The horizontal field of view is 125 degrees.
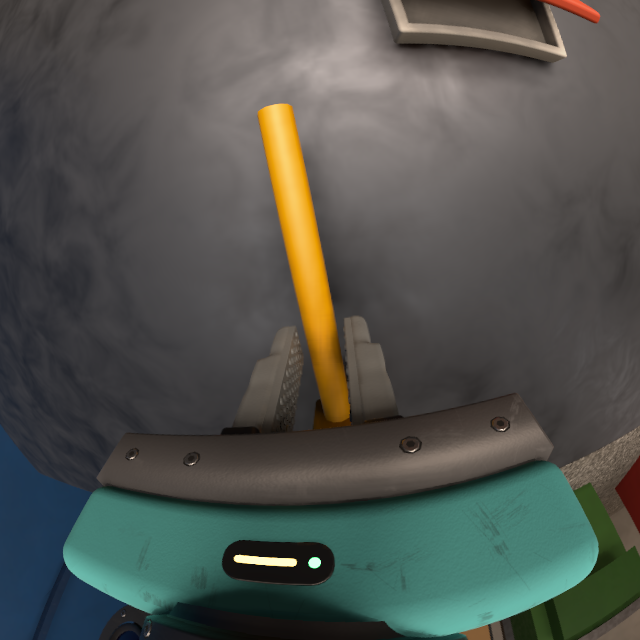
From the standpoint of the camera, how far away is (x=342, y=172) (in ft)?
0.491

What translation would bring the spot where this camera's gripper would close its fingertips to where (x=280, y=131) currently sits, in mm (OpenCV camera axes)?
(-18, -87, -50)

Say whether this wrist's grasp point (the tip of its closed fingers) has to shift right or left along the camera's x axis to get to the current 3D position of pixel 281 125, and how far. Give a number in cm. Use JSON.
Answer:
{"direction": "left", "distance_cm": 1.7}

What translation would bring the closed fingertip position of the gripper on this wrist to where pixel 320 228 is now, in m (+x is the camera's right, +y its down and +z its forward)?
(-0.001, -0.062, 0.012)

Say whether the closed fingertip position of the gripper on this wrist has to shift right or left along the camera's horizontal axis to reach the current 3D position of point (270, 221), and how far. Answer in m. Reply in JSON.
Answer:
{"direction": "left", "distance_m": 0.031}

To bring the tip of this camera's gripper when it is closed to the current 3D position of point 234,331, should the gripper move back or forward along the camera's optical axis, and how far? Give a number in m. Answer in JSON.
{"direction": "forward", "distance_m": 0.044}

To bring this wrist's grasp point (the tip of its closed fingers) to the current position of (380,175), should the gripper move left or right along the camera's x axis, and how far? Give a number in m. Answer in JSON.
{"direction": "right", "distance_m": 0.032}

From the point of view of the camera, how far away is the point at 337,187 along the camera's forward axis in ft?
0.504

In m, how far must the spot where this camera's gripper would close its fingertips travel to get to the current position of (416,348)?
0.080

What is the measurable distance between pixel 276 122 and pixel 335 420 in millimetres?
150

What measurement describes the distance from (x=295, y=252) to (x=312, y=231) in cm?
1.2

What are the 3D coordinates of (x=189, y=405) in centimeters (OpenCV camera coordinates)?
(-11.4, 7.5, 23.1)

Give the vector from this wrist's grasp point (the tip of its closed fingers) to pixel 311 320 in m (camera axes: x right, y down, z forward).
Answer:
(-0.005, -0.009, -0.019)

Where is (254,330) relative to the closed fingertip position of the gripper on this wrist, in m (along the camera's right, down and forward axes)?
(-0.046, -0.002, 0.043)

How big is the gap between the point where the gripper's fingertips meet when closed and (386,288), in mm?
56

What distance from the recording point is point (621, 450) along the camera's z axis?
1667 millimetres

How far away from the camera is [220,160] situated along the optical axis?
0.483 ft

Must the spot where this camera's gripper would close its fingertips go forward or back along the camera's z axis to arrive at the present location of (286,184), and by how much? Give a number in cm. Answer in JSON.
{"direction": "back", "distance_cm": 4.1}

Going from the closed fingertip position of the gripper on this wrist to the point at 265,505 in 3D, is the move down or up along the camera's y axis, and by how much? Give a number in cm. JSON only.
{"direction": "down", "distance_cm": 2.7}
